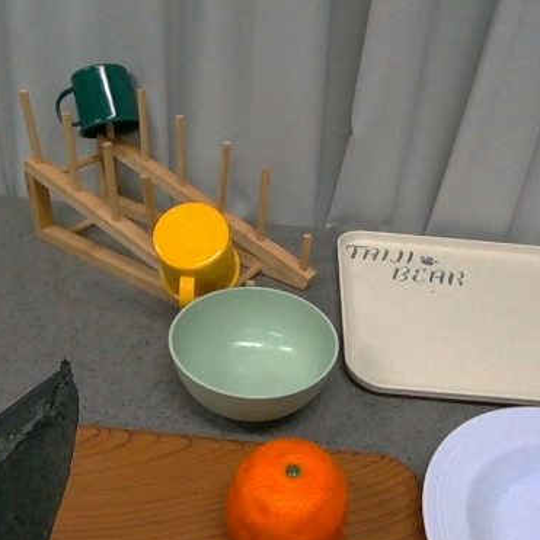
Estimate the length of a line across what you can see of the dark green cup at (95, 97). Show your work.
True size ≈ 7.9 cm
Opposite edges: (92, 66), (99, 134)
Size in the image = √((99 − 92)² + (134 − 66)²) = 68 px
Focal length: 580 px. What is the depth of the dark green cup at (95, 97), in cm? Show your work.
Distance from the camera = focal length × true size ÷ size in the image = 580 × 7.9 ÷ 68 = 67.4 cm
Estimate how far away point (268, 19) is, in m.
0.621
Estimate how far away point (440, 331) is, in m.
0.584
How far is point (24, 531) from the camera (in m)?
0.081
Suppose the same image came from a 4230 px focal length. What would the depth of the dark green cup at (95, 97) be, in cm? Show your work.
Distance from the camera = focal length × true size ÷ size in the image = 4230 × 7.9 ÷ 68 = 491.4 cm
